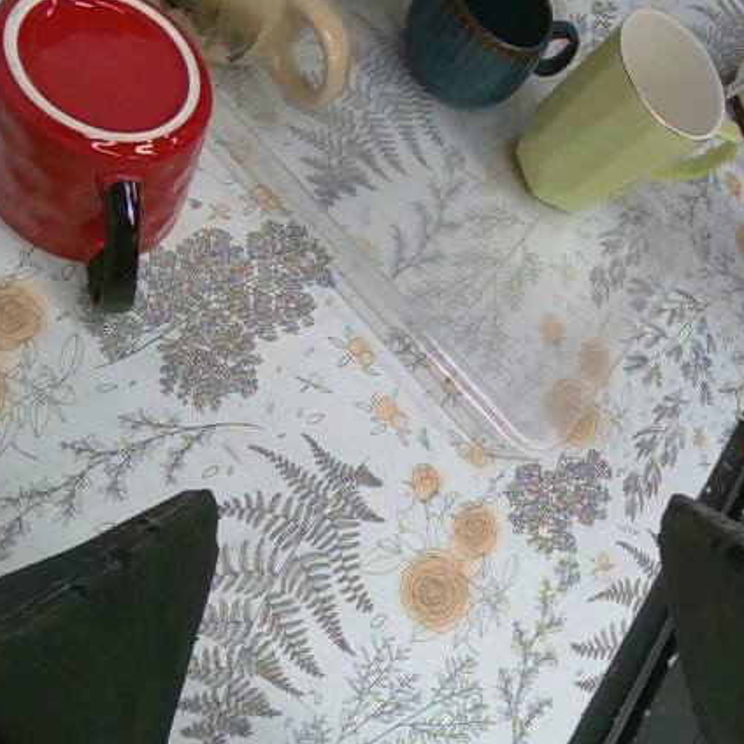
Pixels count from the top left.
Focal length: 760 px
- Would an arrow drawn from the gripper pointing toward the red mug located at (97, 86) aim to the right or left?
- left
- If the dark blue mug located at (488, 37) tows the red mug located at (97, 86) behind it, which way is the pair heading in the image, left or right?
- right
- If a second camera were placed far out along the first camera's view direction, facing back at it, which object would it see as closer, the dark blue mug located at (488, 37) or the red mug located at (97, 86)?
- the dark blue mug
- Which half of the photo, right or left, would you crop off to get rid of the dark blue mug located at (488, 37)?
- right
